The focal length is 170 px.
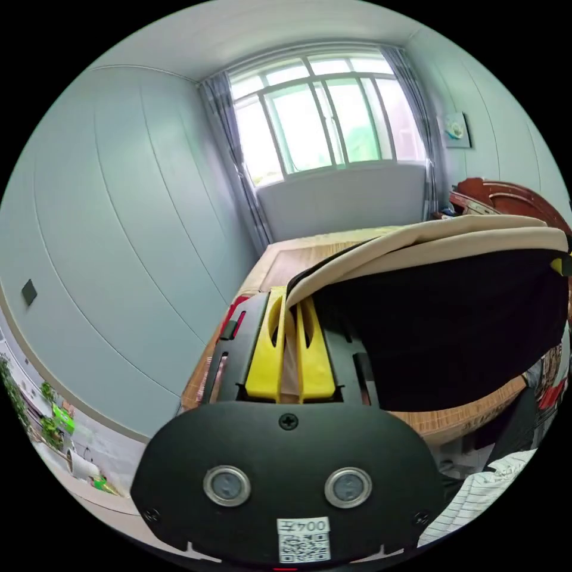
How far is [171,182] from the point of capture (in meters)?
1.188

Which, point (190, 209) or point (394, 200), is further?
point (394, 200)

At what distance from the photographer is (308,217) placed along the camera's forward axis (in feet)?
7.707

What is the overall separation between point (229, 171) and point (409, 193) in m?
2.631

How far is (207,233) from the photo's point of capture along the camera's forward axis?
1.733 meters

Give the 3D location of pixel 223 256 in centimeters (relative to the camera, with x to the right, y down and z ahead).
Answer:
(-82.5, -44.1, 202.3)

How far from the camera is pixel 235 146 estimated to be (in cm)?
175.7

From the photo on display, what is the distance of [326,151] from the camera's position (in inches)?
70.76

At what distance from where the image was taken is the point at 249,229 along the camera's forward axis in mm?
2566

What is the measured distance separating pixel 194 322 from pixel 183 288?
0.364 meters

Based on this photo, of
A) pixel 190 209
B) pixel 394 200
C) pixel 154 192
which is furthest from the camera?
pixel 394 200

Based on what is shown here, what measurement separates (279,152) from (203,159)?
1.041 meters

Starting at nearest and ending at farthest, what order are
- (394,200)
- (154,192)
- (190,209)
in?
(154,192) < (190,209) < (394,200)

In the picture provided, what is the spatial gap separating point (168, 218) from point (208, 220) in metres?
0.566

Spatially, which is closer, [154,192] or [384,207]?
[154,192]

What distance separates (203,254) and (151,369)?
1258mm

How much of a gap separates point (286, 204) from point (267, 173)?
552 millimetres

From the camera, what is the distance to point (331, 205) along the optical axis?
7.156 ft

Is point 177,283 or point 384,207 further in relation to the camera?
point 384,207

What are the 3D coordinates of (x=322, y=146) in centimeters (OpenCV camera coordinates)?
(47.0, -198.5, 176.7)

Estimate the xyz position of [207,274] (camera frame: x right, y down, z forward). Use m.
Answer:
(-0.905, -0.188, 1.750)

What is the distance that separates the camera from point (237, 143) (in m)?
1.730

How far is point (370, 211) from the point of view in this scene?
2100mm
